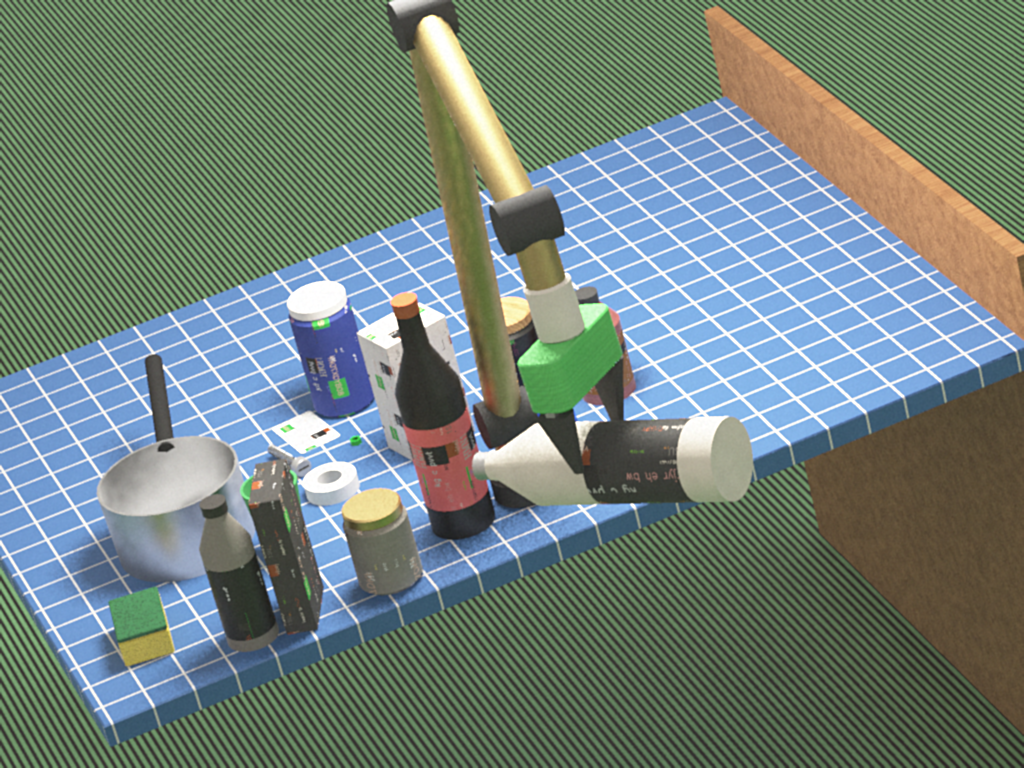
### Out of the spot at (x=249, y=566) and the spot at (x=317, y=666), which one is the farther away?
the spot at (x=317, y=666)

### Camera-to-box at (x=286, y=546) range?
468cm

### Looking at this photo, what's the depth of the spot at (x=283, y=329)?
536cm

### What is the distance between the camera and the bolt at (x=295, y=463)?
502cm

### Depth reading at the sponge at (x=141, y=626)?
475cm

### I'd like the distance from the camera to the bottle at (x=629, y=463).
435cm

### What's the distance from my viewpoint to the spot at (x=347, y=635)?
473cm

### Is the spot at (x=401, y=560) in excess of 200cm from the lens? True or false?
true

